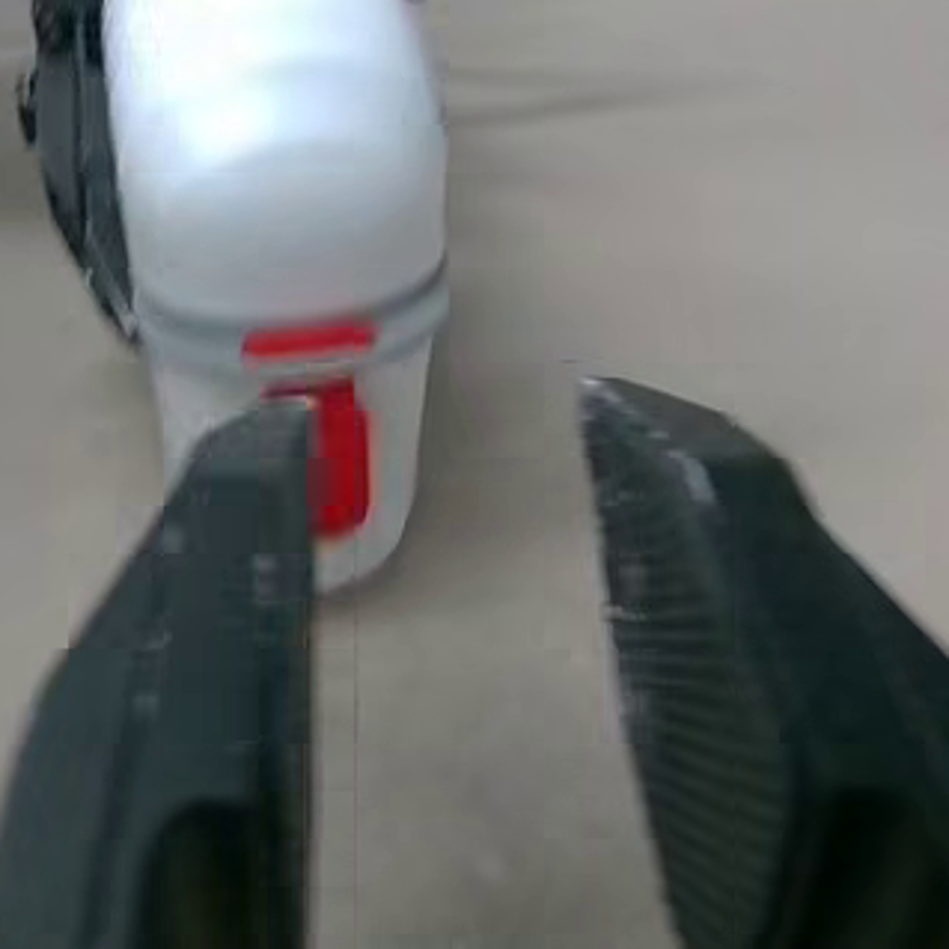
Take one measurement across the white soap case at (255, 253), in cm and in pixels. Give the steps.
Physical span ≈ 4.2 cm
Edge pixels: (128, 268), (444, 231)
Span in pixels = √((444 - 128)² + (268 - 231)²) = 318 px
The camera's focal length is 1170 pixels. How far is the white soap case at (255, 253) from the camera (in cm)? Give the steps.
Distance = focal length · physical span / span in pixels = 1170 · 4.2 / 318 = 15.5 cm
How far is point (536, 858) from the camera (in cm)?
16.7
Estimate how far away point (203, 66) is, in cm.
14.9
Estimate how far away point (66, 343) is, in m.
0.259
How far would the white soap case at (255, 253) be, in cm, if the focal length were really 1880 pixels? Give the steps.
Distance = focal length · physical span / span in pixels = 1880 · 4.2 / 318 = 24.8 cm
